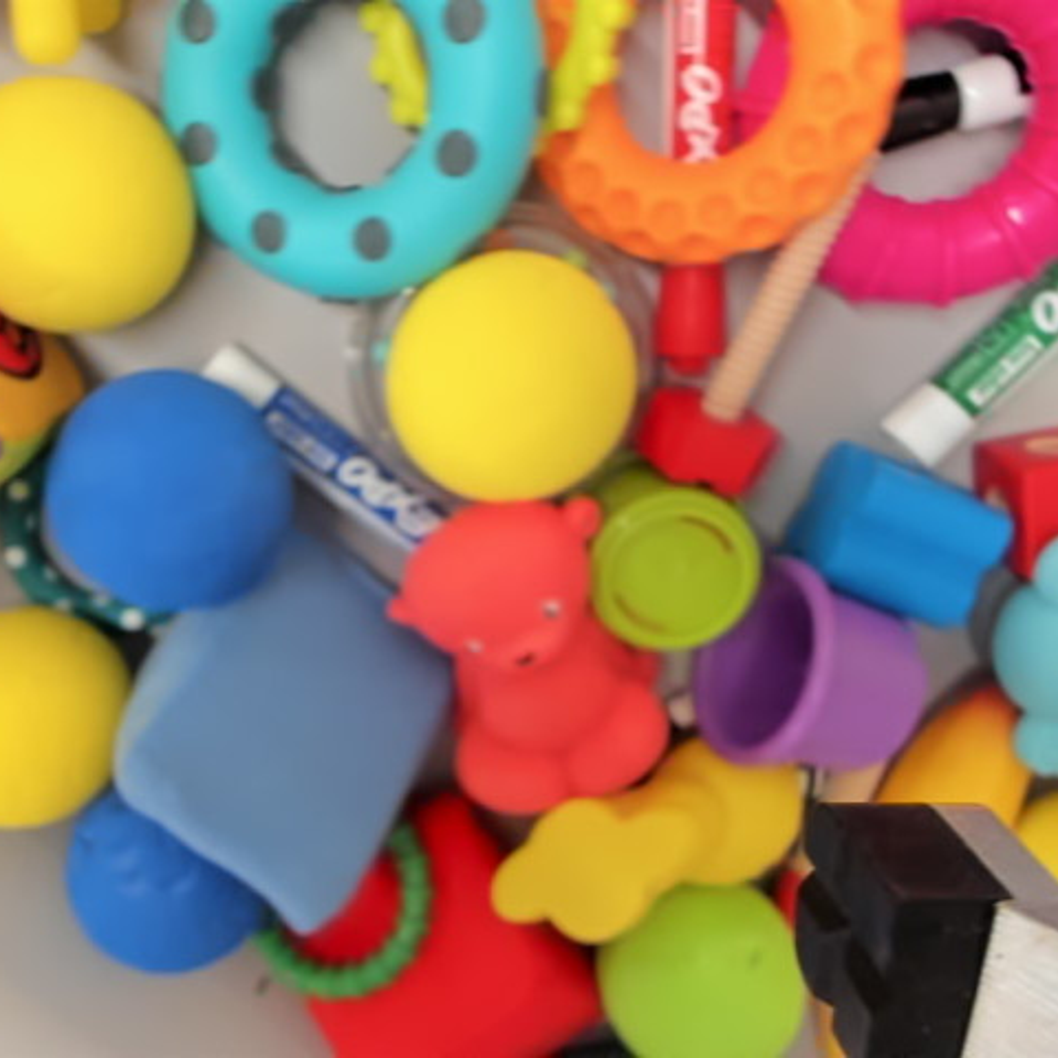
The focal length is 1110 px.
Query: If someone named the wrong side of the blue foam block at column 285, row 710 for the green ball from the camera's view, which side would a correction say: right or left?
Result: Right
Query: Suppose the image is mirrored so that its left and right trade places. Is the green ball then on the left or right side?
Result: Left
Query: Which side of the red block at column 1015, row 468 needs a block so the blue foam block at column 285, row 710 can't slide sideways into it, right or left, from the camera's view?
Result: Left
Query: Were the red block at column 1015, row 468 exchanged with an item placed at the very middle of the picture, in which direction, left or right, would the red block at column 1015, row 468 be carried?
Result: Left
